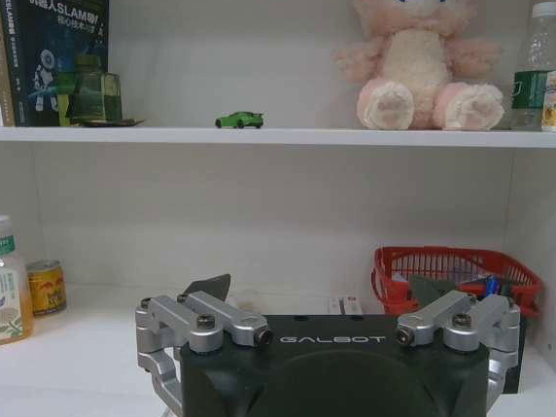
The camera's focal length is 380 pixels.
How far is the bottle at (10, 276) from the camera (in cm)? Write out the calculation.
Real size ≈ 19.2 cm
Endpoints: (10, 224), (10, 342)
Size in pixels = 342 − 224 = 118 px
Distance from the camera = focal length × real size / size in pixels = 380 × 19.2 / 118 = 61.8 cm
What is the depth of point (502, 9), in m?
0.66
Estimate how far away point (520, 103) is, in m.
0.56
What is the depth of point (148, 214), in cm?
79.4
